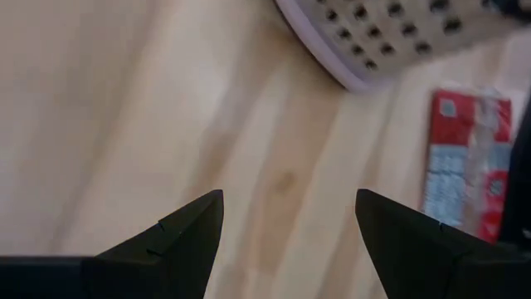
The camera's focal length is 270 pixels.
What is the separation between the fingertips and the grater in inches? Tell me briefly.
roughly 4.6 inches
